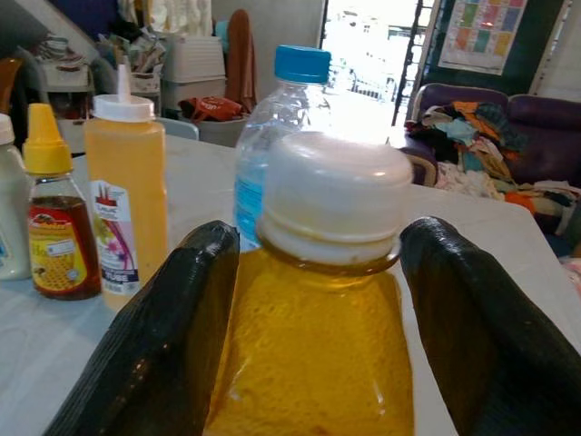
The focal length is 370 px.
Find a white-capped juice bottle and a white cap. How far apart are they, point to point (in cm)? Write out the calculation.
White-capped juice bottle: at (123, 138), depth ≈ 24.0 cm
White cap: at (336, 193), depth ≈ 7.1 cm
Difference across the image ≈ 12.6 cm
Depth difference = 24.0 − 7.1 = 16.9 cm
Distance = √(difference across the image² + depth difference²) = √(12.6² + 16.9²) = 21.1 cm
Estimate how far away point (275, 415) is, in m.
0.078
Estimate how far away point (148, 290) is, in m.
0.068
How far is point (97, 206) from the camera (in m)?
0.259
